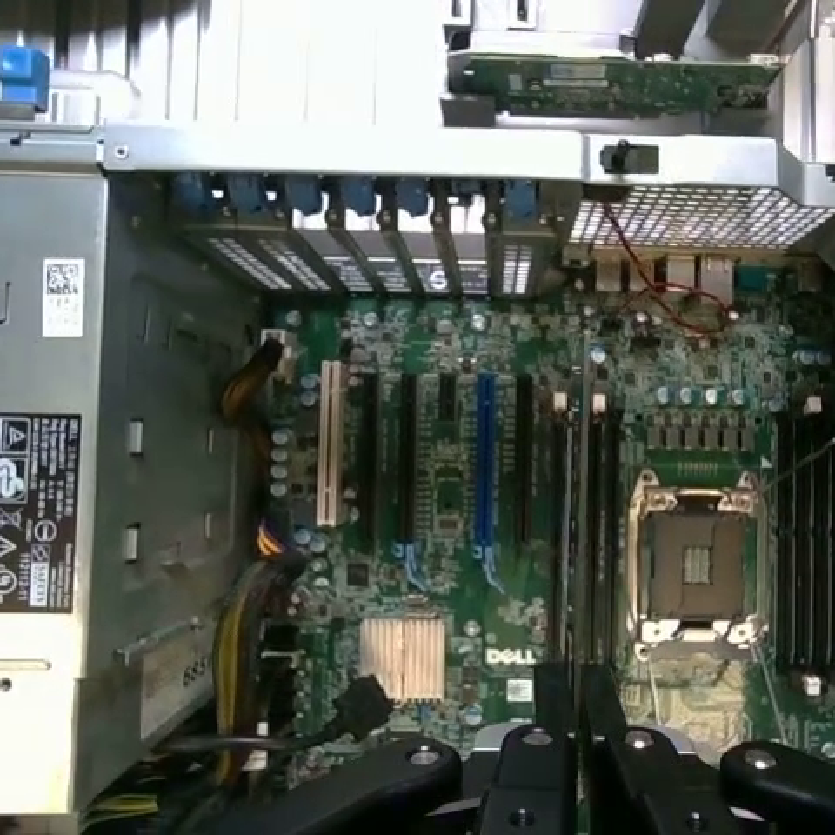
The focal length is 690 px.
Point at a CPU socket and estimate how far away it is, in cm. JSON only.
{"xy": [689, 534], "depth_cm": 37.3}
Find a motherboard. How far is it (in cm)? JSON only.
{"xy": [566, 474], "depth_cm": 37.0}
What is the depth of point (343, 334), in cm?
36.3
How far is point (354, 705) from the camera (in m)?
0.31
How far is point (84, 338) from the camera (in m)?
0.22
